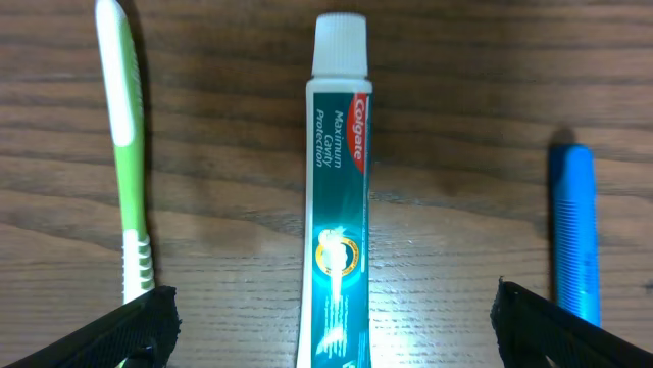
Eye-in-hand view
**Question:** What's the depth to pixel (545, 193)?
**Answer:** ~126 mm.

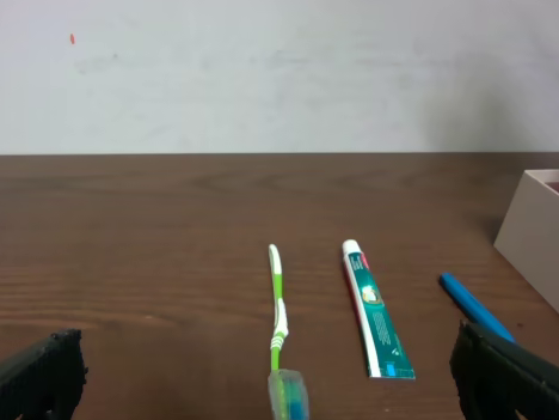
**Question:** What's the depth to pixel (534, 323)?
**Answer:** ~338 mm.

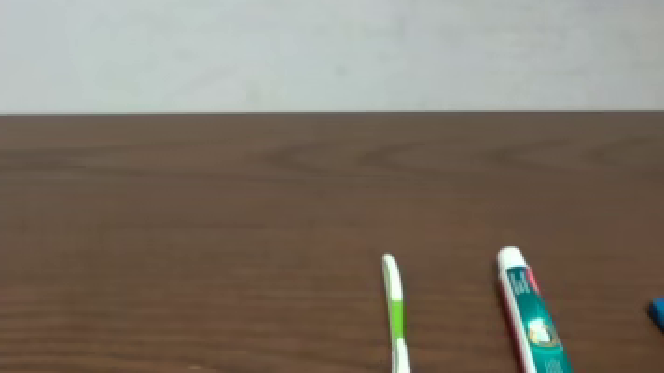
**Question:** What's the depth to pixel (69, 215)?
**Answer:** ~459 mm.

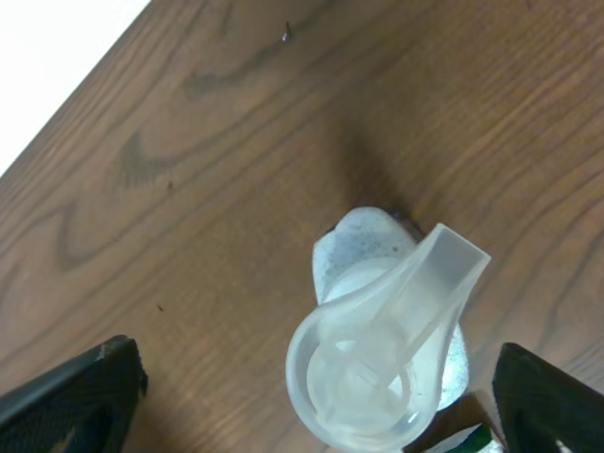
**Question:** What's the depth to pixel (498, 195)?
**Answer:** ~228 mm.

